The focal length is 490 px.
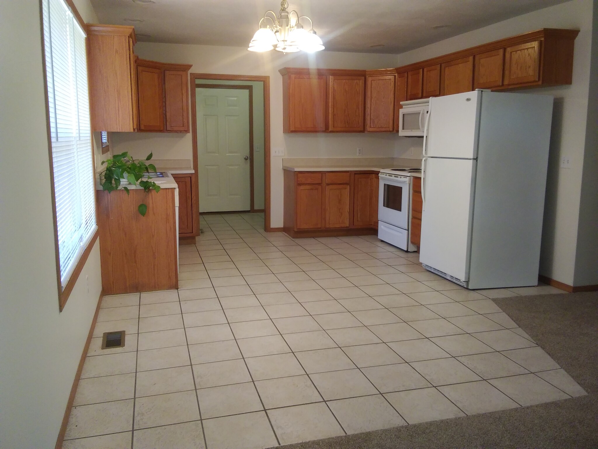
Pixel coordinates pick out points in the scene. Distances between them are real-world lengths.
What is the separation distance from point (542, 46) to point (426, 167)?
1.32m

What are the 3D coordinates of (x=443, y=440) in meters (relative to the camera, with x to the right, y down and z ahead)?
(0.60, 0.90, 2.03)

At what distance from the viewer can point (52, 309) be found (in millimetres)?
1957

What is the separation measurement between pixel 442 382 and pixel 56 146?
227cm

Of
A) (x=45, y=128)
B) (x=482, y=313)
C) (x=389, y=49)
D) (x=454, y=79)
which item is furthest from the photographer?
(x=389, y=49)

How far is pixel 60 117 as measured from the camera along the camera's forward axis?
8.14ft

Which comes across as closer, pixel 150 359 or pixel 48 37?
pixel 48 37

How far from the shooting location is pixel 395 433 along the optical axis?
2.08 metres

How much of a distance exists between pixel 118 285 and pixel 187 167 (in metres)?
2.54

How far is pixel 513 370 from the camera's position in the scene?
8.79ft

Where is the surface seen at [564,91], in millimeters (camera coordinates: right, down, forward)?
(2218, -1106, 4051)

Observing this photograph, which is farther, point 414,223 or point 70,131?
point 414,223

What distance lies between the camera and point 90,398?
91.7 inches

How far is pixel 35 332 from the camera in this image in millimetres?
1644

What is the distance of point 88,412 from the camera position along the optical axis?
221 centimetres

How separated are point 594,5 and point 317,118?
323cm

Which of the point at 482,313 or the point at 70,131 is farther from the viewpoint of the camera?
the point at 482,313

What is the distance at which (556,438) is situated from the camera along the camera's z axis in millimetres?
2064

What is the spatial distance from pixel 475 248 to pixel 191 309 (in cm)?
234

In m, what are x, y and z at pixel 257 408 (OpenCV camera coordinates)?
(-0.19, 0.86, 2.27)

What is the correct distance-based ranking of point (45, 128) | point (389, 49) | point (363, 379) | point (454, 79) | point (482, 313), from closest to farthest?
point (45, 128), point (363, 379), point (482, 313), point (454, 79), point (389, 49)

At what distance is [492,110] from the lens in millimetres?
3871

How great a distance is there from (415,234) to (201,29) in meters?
3.15
